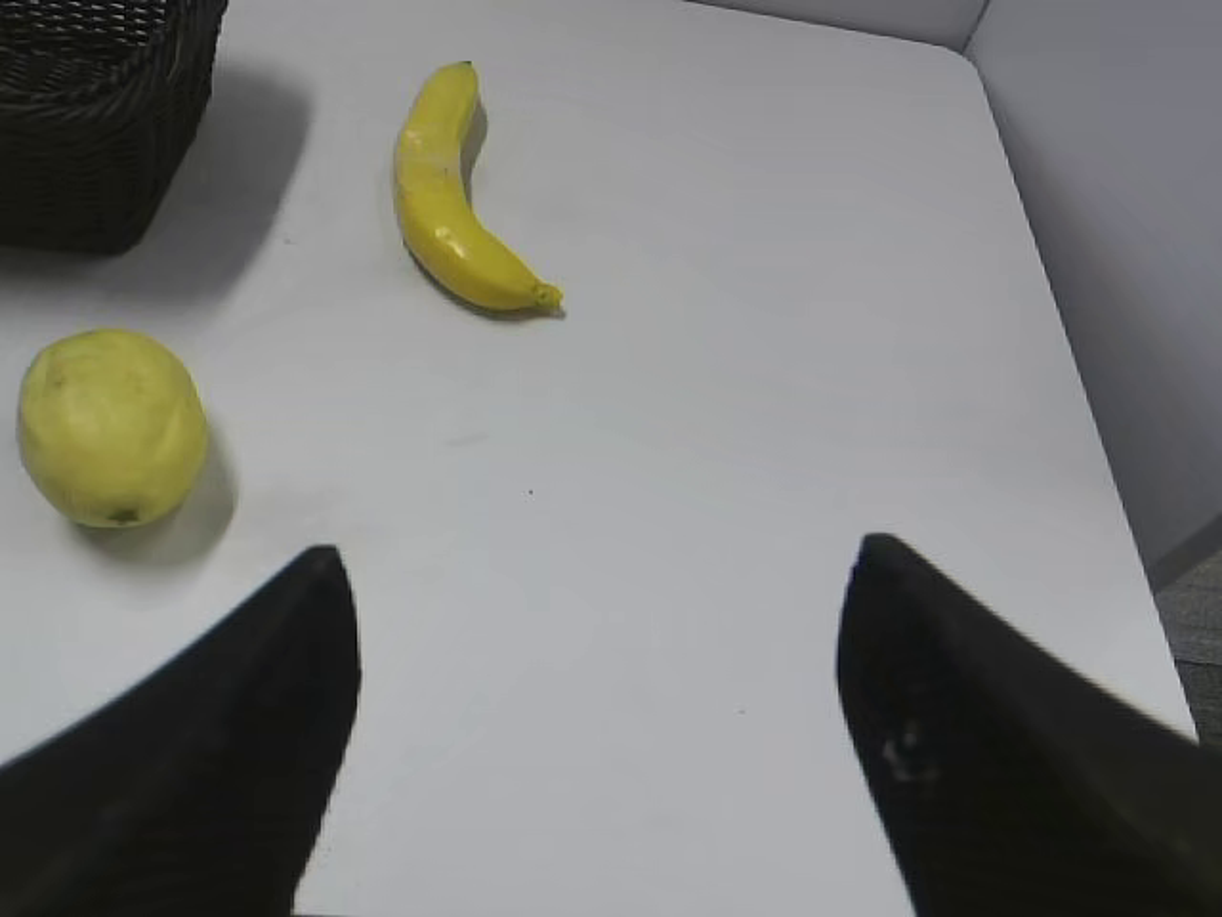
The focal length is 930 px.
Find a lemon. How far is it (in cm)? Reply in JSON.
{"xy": [111, 425], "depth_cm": 33.3}
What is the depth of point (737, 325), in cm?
48.1
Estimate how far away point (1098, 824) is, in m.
0.065
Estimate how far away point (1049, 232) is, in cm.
58.7
